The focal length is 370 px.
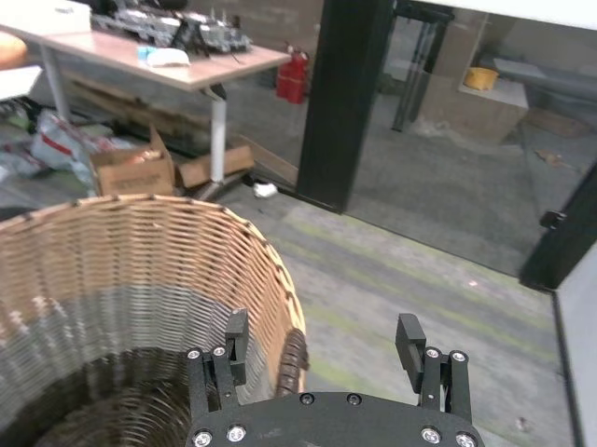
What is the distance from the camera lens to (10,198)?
66.86 inches

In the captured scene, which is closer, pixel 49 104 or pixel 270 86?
pixel 270 86

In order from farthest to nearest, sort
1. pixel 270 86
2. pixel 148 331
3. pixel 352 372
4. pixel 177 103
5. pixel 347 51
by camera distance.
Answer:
pixel 177 103
pixel 270 86
pixel 347 51
pixel 352 372
pixel 148 331

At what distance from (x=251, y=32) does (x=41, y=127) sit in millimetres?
1170

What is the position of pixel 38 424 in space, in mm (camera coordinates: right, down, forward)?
(-286, 219, 402)

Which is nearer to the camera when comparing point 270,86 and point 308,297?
point 308,297

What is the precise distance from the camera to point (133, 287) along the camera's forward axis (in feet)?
1.44

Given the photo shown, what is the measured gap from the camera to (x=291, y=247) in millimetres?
1723

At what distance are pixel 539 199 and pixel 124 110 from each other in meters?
2.44

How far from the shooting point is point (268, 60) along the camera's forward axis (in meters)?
1.49

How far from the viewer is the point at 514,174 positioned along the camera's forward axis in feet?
5.05

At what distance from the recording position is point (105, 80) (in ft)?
8.15

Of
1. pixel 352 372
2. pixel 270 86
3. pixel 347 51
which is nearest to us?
pixel 352 372

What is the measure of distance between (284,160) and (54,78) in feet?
4.25

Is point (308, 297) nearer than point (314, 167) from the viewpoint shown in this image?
Yes

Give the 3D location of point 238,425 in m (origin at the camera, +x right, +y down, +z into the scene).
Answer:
(-0.017, 0.058, 0.106)

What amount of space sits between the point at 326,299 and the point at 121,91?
2009 millimetres

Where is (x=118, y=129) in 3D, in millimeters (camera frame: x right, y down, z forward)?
(-1184, -629, 2399)

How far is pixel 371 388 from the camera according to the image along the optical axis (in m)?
1.21

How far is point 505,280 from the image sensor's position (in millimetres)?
1736

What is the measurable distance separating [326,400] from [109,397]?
461 millimetres

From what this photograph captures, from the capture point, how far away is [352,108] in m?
1.67

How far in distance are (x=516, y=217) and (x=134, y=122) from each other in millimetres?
2307
